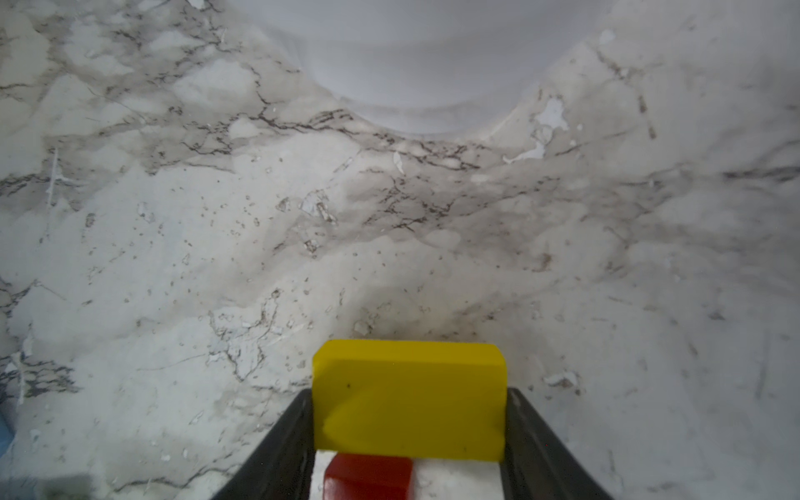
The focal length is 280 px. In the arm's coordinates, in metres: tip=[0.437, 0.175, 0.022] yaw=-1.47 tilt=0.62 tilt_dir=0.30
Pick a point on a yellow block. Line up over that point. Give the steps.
Yellow block: pixel (412, 400)
Where the gripper would land: (403, 408)
Error right in the image ≈ 0.005 m
Error up in the image ≈ 0.007 m
Image right, in the arm's axes = (cos(yaw), sin(yaw)) = (cos(-1.47), sin(-1.47)) = (0.101, -0.995)
Image up, in the arm's axes = (-sin(yaw), cos(yaw)) = (0.995, 0.101)
Move = error right × image right + error up × image up = 0.005 × (0.101, -0.995) + 0.007 × (0.995, 0.101) = (0.007, -0.004) m
Target = tip + move = (0.437, 0.175) + (0.007, -0.004) = (0.444, 0.171) m
Length of the move = √(0.007² + (-0.004)²) = 0.008 m
Lined up before moving (within 0.02 m)? 0.008 < 0.02, so yes
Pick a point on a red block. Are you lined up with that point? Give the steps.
Red block: pixel (359, 476)
Where the gripper would land: (403, 408)
Error right in the image ≈ -0.015 m
Error up in the image ≈ -0.021 m
Image right, in the arm's axes = (cos(yaw), sin(yaw)) = (cos(-1.47), sin(-1.47)) = (0.101, -0.995)
Image up, in the arm's axes = (-sin(yaw), cos(yaw)) = (0.995, 0.101)
Move = error right × image right + error up × image up = -0.015 × (0.101, -0.995) + (-0.021) × (0.995, 0.101) = (-0.022, 0.013) m
Target = tip + move = (0.437, 0.175) + (-0.022, 0.013) = (0.415, 0.188) m
Length of the move = √((-0.022)² + 0.013²) = 0.026 m
Lined up (within 0.02 m)? 0.026 ≥ 0.02, so no
